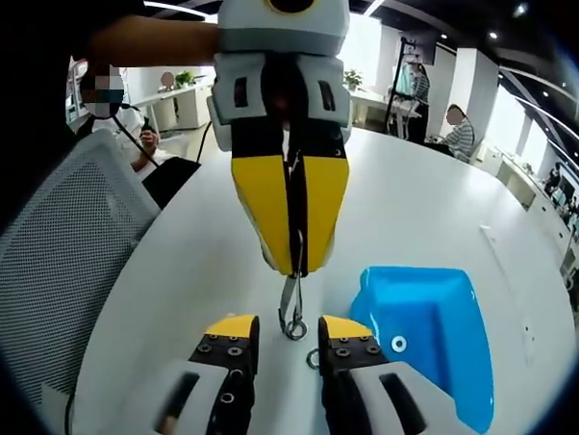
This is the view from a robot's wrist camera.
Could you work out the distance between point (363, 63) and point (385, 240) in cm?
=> 385.9 cm
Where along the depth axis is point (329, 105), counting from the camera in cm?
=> 9.2 cm
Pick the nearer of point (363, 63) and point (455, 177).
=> Point (455, 177)
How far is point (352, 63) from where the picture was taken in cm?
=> 267.6 cm
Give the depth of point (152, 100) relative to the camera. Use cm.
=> 190.4 cm
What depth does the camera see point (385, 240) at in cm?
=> 24.0 cm
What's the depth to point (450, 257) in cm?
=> 22.0 cm
